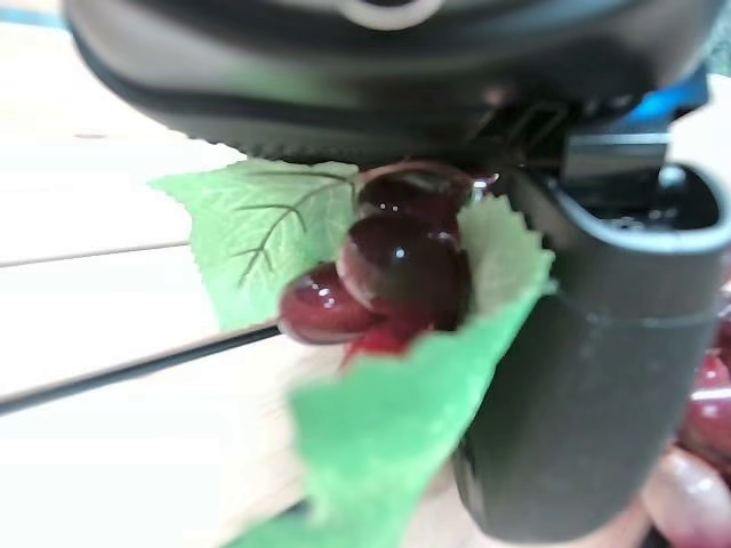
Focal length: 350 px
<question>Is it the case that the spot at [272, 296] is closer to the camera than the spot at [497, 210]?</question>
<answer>nope</answer>
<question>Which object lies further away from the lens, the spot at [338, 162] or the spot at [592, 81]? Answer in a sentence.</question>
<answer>Between the spot at [338, 162] and the spot at [592, 81], the one lying at greater depth is the spot at [338, 162].</answer>
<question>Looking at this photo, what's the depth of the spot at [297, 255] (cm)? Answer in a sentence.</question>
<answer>The z-distance from the camera to the spot at [297, 255] is 9.1 centimeters.</answer>
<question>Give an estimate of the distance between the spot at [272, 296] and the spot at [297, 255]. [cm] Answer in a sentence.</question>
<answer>The spot at [297, 255] lies at a distance from the spot at [272, 296] of about 1.3 centimeters.</answer>
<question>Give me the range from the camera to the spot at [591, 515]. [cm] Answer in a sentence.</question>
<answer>The spot at [591, 515] has a depth from the camera of 5.7 centimeters.</answer>
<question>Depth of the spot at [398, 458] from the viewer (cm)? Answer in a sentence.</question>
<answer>From the lens, the spot at [398, 458] is about 5.6 centimeters away.</answer>
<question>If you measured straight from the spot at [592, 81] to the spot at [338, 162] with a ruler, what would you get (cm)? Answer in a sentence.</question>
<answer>Between the spot at [592, 81] and the spot at [338, 162], the distance is 4.5 centimeters.</answer>
